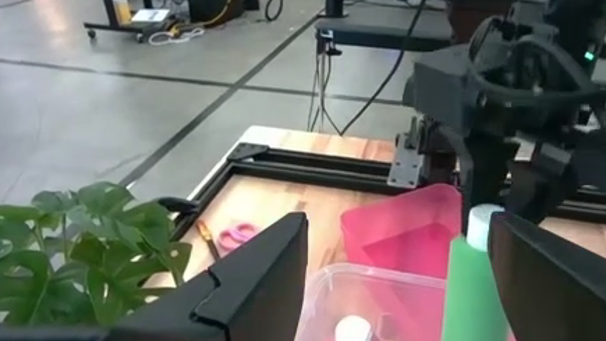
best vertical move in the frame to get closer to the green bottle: down
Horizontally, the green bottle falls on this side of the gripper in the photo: right
